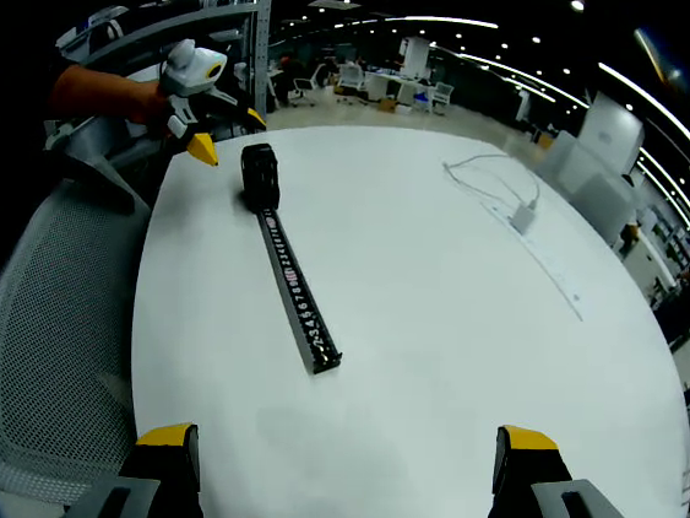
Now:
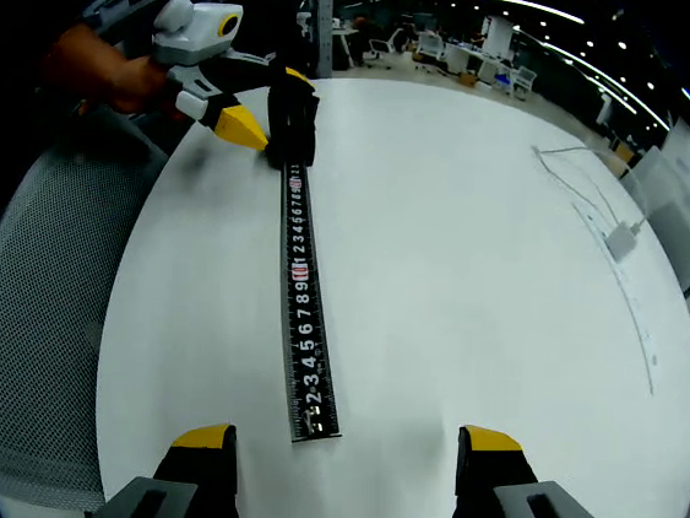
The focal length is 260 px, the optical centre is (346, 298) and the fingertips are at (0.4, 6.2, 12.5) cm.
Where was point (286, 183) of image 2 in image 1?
[264, 222]
